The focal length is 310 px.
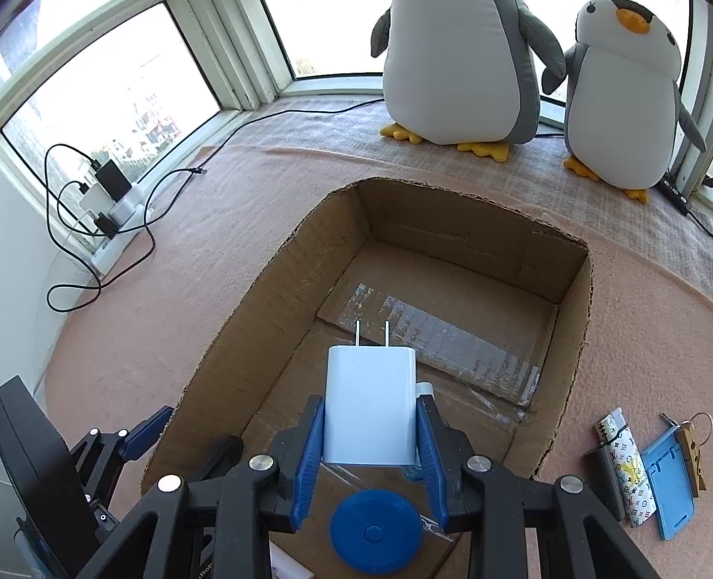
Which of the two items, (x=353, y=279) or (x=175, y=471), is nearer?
(x=175, y=471)

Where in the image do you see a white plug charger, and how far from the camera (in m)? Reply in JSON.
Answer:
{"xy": [368, 402], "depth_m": 0.108}

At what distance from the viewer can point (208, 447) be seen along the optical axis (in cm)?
16.6

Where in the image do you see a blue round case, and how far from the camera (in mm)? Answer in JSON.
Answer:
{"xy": [376, 534], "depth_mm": 121}

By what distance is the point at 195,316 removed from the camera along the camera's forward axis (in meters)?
0.264

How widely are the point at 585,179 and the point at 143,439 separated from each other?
45.3 cm

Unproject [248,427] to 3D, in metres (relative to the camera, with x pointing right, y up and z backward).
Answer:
(-0.075, -0.092, -0.188)

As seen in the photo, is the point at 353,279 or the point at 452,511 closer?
the point at 452,511

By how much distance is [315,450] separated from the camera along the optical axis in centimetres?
8.9

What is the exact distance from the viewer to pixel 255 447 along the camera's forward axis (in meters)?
0.179

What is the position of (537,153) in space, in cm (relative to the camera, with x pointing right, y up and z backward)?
(19.6, 15.7, -28.1)

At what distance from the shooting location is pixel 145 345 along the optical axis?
264 millimetres

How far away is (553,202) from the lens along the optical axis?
0.238 meters

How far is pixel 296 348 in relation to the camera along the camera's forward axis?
214 mm

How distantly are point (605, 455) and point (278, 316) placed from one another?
0.220 meters

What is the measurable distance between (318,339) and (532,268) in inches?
5.90

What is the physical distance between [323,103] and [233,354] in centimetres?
44.9

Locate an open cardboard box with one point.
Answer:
(469, 194)

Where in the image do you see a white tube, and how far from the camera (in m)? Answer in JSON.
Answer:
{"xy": [292, 574], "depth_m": 0.115}

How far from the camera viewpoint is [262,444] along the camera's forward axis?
0.587 feet

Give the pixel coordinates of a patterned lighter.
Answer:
[626,472]

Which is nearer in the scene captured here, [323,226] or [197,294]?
[323,226]
